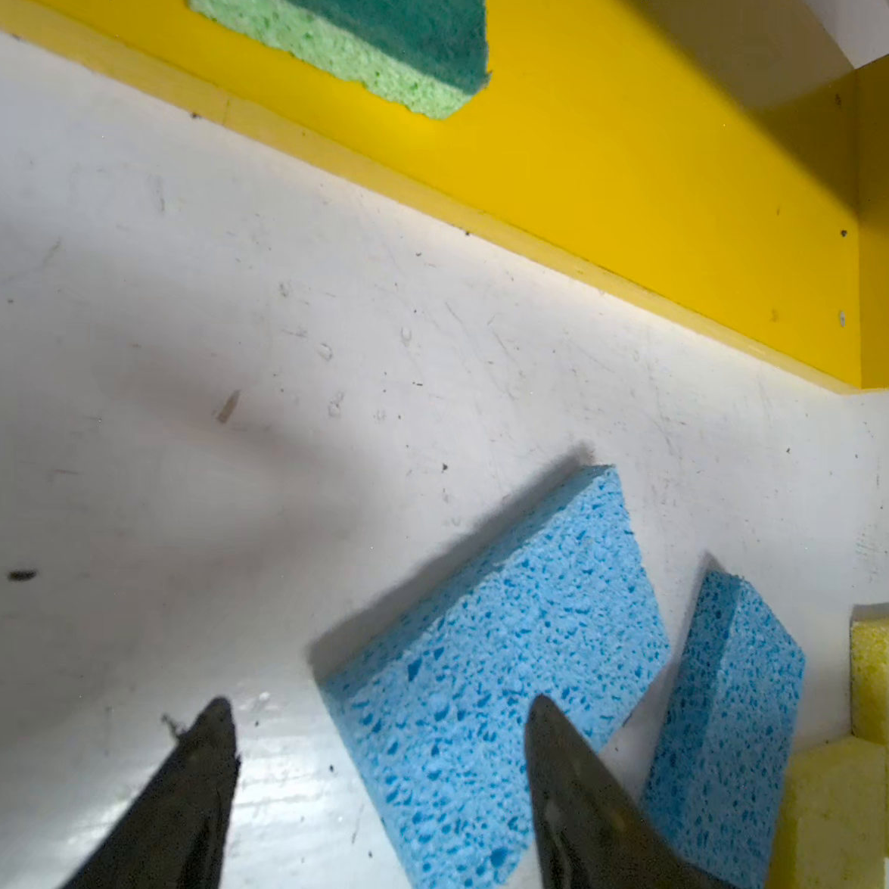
Input: Which way would a fan aimed from the blue sponge near <544, 620> at the green sponge near <398, 39> push the air, right or left as seen by the camera?
Output: left
Input: Which direction should the green sponge near <398, 39> be nudged, right or left, to bring it sideways toward the blue sponge near <544, 620> in the picture?
Output: right
